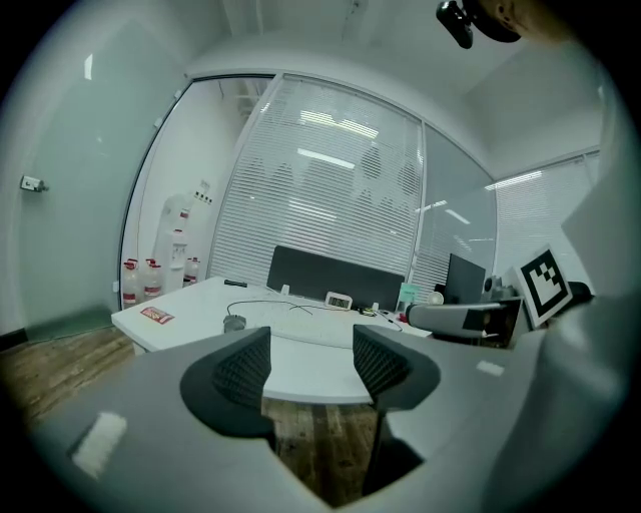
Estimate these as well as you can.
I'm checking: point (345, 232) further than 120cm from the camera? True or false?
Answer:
False
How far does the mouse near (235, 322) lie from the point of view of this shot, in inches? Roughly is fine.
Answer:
Roughly 14in from the viewpoint.
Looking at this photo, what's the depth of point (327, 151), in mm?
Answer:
The depth is 863mm.
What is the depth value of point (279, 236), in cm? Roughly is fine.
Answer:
It's 82cm away.
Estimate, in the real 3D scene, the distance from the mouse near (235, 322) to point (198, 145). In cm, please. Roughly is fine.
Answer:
Best guess: 253cm.
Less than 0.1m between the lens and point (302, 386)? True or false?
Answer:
False
